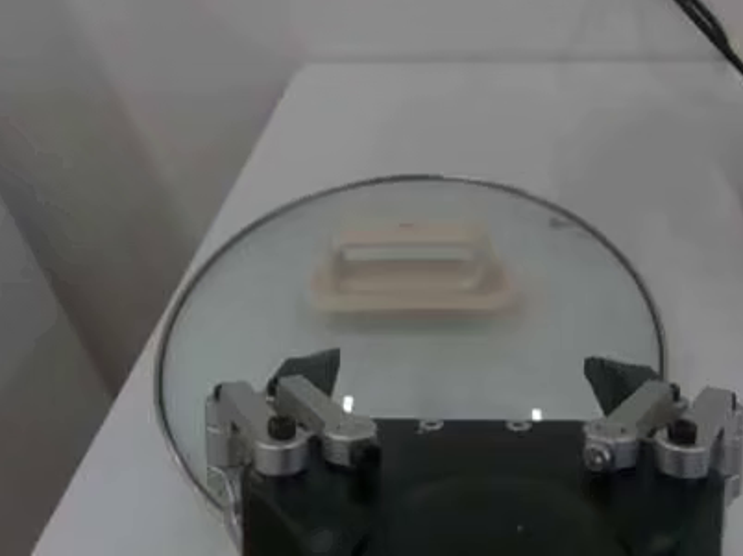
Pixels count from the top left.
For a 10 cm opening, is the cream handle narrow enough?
yes
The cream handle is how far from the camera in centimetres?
approx. 33.0 cm
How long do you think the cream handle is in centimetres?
approx. 10.5 cm
